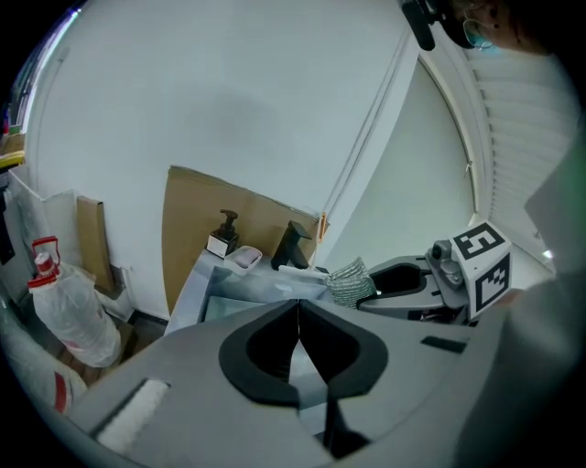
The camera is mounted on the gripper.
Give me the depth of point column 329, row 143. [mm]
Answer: The camera is 453 mm from point column 329, row 143.
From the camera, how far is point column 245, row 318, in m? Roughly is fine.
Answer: It's roughly 0.07 m from the lens.
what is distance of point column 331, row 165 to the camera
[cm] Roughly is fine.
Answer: The camera is 49 cm from point column 331, row 165.
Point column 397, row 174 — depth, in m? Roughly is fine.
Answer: The camera is 0.63 m from point column 397, row 174.
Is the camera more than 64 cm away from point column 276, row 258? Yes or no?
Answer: No.
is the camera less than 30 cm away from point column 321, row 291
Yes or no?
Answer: No.
